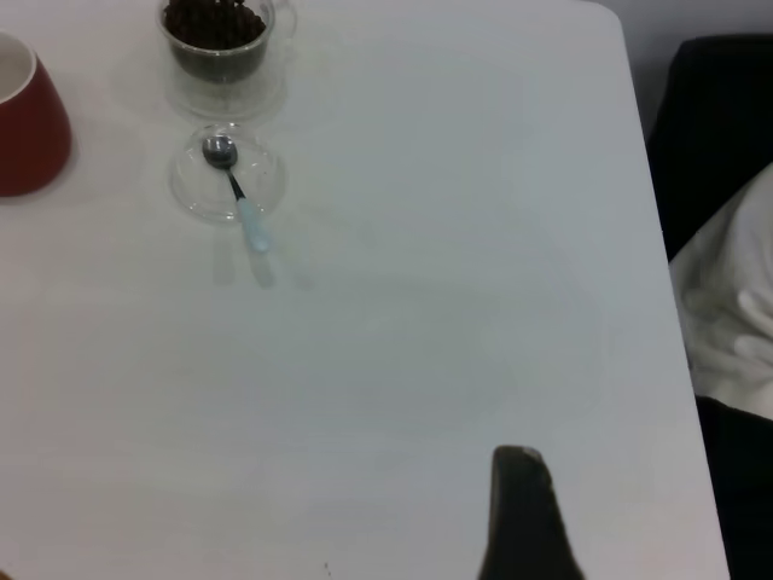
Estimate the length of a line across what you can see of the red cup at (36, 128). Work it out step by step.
Real span ≈ 9.2 cm
Endpoints: (36, 56), (36, 189)
Span in the image = 189 - 56 = 133 px
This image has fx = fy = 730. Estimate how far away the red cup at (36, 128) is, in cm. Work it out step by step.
Distance = focal length * real span / span in the image = 730 * 9.2 / 133 = 50.5 cm
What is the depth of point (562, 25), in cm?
72.2
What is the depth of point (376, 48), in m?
0.678
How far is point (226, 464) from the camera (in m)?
0.464
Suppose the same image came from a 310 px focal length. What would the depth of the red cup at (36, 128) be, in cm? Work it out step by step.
Distance = focal length * real span / span in the image = 310 * 9.2 / 133 = 21.4 cm
